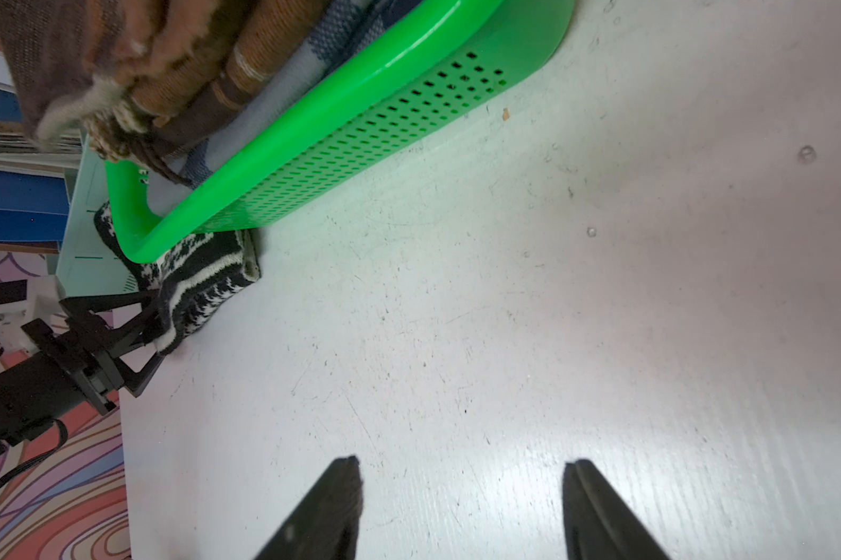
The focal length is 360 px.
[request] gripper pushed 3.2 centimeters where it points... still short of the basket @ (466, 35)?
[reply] yep
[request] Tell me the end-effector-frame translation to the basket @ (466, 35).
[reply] 0.2 centimeters left, 10.0 centimeters up, 6.0 centimeters forward
